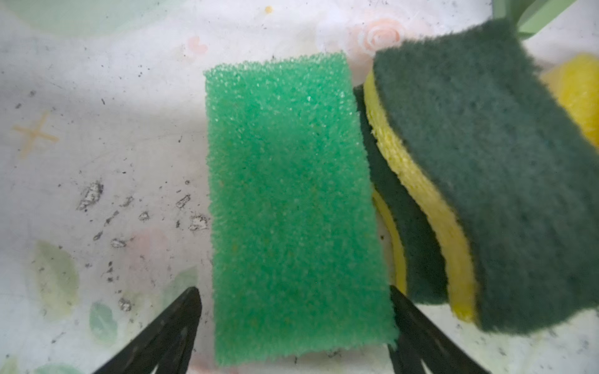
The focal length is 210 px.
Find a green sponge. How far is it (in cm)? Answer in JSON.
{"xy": [300, 273], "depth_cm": 7.8}
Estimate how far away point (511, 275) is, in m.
0.073
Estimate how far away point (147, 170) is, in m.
0.134
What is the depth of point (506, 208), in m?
0.077
